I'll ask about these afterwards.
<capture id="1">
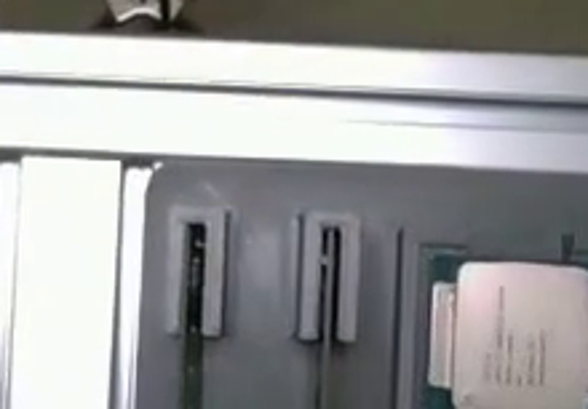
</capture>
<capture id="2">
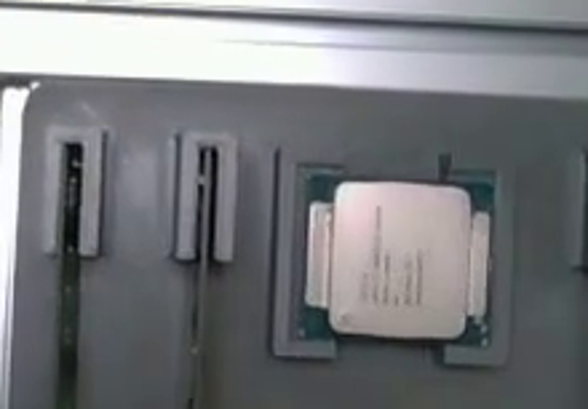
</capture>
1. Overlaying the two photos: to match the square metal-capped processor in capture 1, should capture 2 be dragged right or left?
right
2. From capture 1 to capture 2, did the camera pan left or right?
right
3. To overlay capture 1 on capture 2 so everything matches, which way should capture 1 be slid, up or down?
up
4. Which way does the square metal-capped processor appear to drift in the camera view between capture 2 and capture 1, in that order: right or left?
right
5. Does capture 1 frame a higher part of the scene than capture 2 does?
yes
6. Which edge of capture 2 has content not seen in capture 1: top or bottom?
bottom
